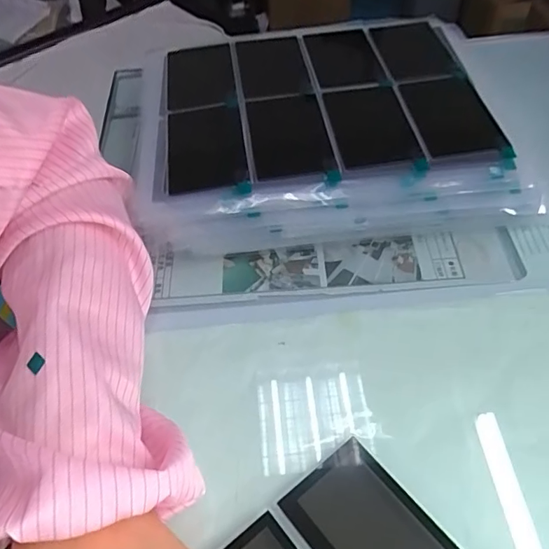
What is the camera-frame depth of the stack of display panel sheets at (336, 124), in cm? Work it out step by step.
Opposite edges: (132, 199), (515, 155)
Physical span across the view ≈ 30.4 cm
Span in pixels = √((515 - 132)² + (199 - 155)²) = 386 px
Focal length ≈ 480 px
Depth = focal length × physical span / span in pixels = 480 × 30.4 / 386 = 37.8 cm
